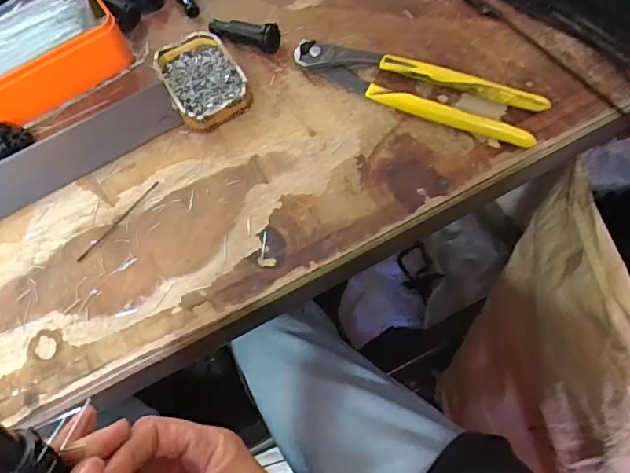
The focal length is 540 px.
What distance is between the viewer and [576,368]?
55.7 centimetres

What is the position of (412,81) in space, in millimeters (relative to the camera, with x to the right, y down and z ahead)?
(81, -128, 446)

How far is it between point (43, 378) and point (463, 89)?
14.79 inches

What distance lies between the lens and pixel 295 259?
0.387 meters

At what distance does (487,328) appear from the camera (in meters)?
0.839

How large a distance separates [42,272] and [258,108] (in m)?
0.212

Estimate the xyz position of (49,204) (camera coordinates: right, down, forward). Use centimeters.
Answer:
(-21.3, -2.6, 43.4)

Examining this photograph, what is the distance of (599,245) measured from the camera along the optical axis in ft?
1.589

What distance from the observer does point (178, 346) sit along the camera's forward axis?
1.241 feet

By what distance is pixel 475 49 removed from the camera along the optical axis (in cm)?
45.3

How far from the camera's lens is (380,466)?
0.486 metres

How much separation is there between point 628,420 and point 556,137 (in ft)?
0.939

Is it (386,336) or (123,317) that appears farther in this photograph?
(386,336)

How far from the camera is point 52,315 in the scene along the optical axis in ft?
1.282

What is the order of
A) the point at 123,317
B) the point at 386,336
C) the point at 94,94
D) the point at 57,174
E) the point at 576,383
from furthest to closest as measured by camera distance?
the point at 386,336
the point at 576,383
the point at 94,94
the point at 57,174
the point at 123,317

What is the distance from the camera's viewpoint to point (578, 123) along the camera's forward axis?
1.340 ft

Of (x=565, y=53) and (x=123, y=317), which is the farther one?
(x=565, y=53)

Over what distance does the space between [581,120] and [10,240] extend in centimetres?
44.8

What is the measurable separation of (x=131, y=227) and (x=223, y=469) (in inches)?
8.25

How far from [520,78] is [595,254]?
0.177m

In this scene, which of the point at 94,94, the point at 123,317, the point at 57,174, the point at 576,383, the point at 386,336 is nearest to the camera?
the point at 123,317

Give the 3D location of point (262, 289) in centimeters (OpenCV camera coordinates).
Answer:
(-3.7, 3.8, 38.3)
